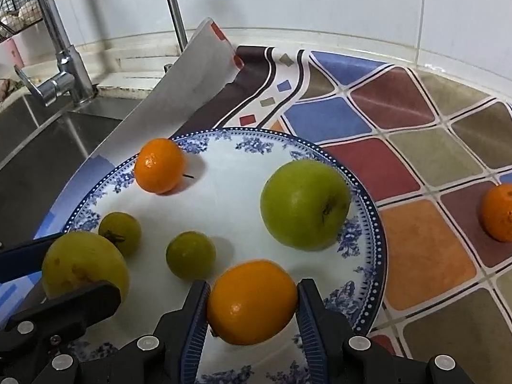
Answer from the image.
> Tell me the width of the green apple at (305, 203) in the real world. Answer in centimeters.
Approximately 4.8 centimeters
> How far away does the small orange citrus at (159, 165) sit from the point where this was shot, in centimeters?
Approximately 19.7 centimeters
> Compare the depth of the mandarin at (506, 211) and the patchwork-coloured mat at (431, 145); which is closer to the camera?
The mandarin
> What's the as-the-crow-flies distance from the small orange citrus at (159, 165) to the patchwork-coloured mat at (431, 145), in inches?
Approximately 8.9 inches
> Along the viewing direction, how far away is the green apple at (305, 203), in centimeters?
Approximately 14.4 centimeters
